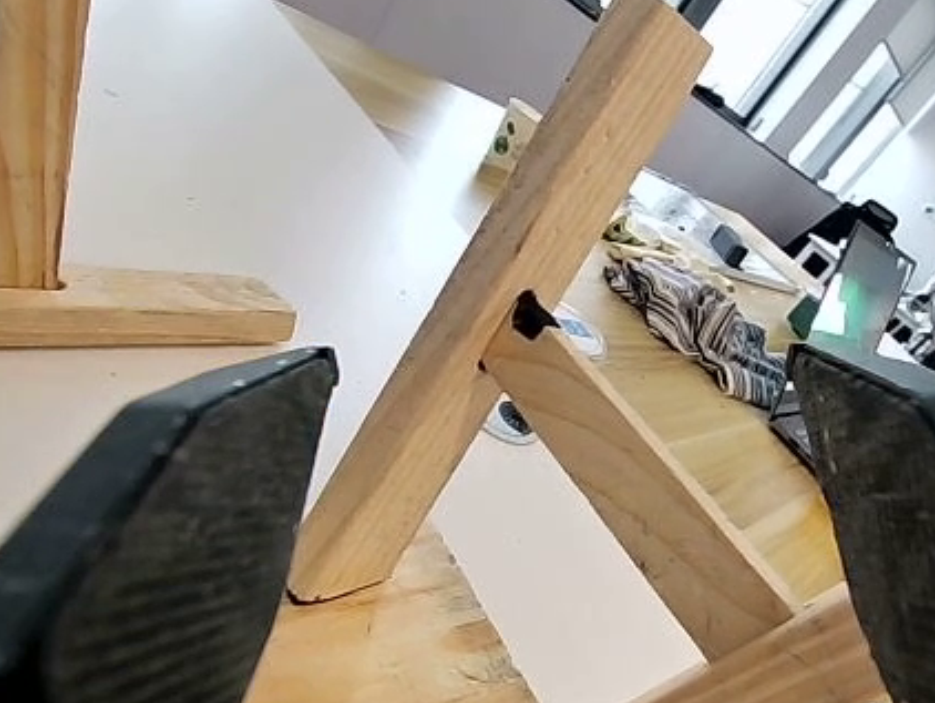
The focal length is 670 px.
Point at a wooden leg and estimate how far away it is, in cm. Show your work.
Position in the image: (639, 65)
Endpoints: (326, 597), (672, 11)
Size in the image = √((672 − 326)² + (597 − 11)²) = 681 px
Real size ≈ 21.1 cm
Distance = focal length × real size / size in the image = 670 × 21.1 / 681 = 20.8 cm
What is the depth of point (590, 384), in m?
0.190
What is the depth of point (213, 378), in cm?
7.8
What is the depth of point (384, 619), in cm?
23.3
